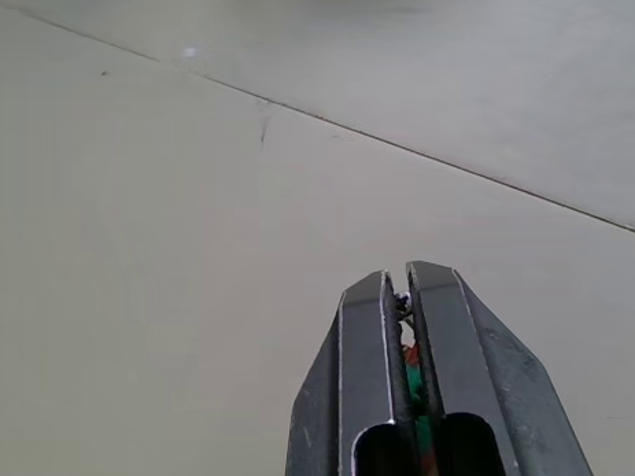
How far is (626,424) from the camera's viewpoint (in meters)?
0.108

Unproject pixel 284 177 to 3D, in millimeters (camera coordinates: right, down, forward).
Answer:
(-10, -18, 166)

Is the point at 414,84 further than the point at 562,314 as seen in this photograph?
Yes

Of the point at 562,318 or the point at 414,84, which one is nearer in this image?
the point at 562,318

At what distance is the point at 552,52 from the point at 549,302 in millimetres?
91

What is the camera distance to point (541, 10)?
0.186m

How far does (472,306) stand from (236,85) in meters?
0.143

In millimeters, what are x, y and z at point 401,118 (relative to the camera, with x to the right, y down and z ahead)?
(27, -38, 171)

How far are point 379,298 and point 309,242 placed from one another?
71 mm

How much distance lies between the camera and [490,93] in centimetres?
16.9

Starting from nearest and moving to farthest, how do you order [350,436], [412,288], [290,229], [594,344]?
[350,436], [412,288], [594,344], [290,229]

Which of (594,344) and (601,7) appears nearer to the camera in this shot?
(594,344)

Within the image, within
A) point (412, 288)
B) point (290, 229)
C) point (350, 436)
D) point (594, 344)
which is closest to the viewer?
point (350, 436)

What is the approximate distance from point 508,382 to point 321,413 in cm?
2.3

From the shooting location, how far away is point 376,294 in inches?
3.28

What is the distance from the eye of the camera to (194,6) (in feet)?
0.738

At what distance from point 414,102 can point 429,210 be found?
0.043 meters

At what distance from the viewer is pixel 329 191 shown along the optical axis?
160mm

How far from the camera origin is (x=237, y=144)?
178 mm

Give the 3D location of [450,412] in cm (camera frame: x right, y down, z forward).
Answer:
(1.6, 2.0, 6.1)

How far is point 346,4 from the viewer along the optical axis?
20.8cm

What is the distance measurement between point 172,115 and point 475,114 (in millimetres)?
103

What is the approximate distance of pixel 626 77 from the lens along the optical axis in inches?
6.37
